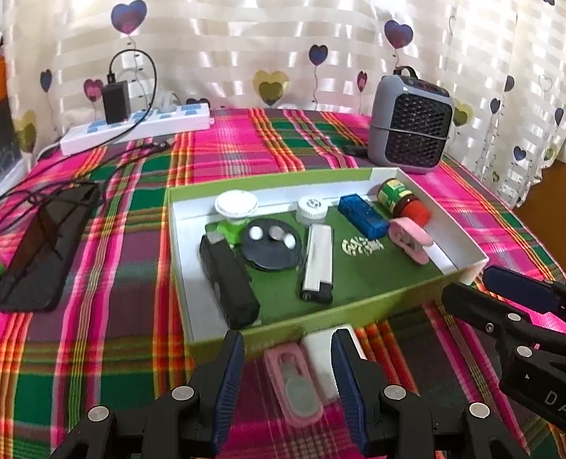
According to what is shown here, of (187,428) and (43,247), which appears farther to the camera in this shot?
(43,247)

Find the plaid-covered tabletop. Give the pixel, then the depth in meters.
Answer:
(99, 366), 0.139 meters

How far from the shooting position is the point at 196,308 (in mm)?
181

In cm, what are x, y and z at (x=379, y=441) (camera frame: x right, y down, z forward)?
(2.6, 5.5, 5.7)

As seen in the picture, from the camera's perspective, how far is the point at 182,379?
0.143 m

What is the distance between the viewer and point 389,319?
7.48 inches

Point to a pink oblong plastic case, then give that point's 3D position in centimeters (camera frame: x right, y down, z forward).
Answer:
[293, 387], at (0.5, 7.9, 12.9)

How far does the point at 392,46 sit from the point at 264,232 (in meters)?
0.544

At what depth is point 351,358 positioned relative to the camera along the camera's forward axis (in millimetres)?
92

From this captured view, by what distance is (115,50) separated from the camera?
0.373 m

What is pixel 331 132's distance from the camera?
0.470 metres

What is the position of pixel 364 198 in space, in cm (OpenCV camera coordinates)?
(8.9, -3.5, 30.6)

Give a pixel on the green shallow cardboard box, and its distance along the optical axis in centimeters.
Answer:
[333, 315], 15.3 centimeters

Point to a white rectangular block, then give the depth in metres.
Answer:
(323, 357), 0.146 metres

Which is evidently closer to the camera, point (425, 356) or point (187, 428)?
point (187, 428)

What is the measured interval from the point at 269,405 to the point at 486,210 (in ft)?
1.267

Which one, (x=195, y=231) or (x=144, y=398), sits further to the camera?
(x=195, y=231)

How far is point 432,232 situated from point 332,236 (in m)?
0.113

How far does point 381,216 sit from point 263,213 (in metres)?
0.109

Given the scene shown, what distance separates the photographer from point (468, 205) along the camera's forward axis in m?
0.341

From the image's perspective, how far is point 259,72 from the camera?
486 mm
